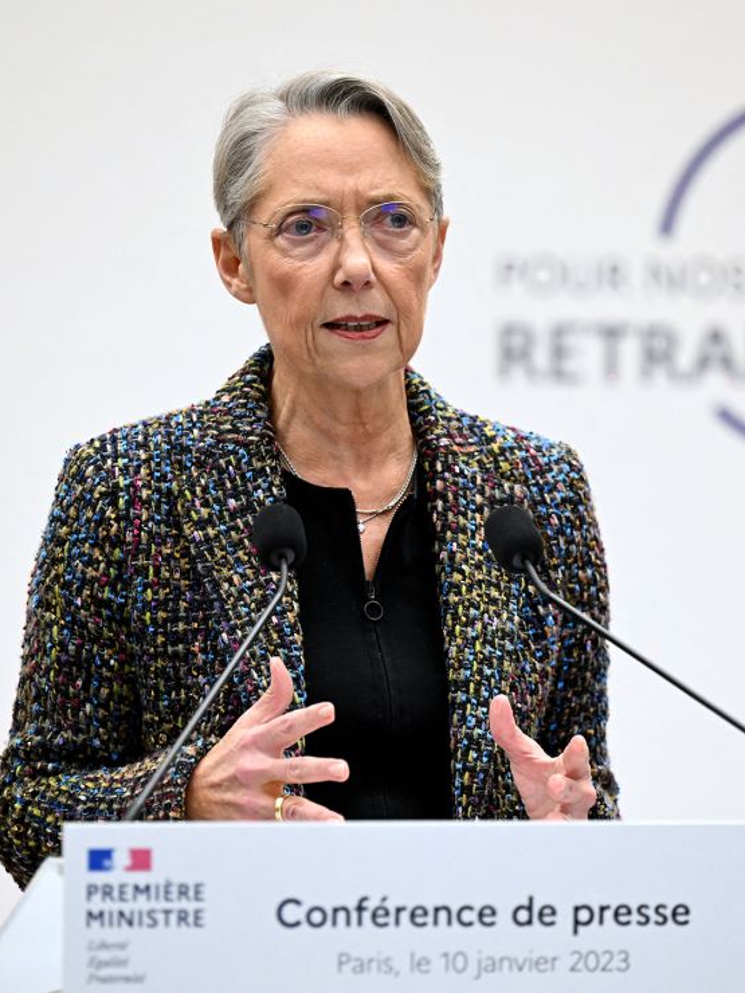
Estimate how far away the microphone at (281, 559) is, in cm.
427.3
